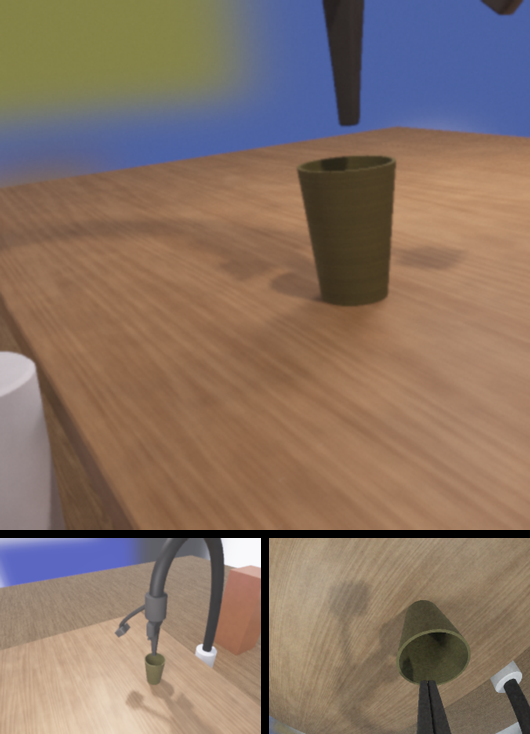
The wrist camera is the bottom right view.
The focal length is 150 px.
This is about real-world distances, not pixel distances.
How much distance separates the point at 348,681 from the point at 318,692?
0.440 ft

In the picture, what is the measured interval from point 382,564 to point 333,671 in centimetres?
25.6

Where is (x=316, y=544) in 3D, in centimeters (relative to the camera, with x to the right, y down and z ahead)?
(-12.5, -14.4, 17.4)

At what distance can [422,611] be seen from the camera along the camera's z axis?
0.580 feet

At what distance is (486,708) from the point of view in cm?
202.7

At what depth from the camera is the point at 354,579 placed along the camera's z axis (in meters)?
0.209

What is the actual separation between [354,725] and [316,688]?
0.827ft

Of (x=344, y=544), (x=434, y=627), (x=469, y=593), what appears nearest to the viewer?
(x=434, y=627)

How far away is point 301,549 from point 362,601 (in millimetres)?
142

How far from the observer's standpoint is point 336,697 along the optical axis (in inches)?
14.96

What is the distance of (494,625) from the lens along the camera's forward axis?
0.801 ft

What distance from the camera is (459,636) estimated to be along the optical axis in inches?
5.11

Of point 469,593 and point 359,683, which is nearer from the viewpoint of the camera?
point 469,593

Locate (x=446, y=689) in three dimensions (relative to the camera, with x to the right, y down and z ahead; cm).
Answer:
(12.1, 13.2, 34.6)

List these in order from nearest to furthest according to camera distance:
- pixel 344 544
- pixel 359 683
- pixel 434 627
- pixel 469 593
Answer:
pixel 434 627 → pixel 344 544 → pixel 469 593 → pixel 359 683

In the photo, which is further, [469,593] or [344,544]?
[469,593]

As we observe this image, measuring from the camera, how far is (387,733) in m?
0.526

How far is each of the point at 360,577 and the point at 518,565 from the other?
261 millimetres

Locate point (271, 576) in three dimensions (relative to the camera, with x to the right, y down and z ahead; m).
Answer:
(-0.234, -0.122, 0.190)

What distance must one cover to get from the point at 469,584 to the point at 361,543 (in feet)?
0.563

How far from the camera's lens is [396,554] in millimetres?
189

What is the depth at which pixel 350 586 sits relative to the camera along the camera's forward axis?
0.215m
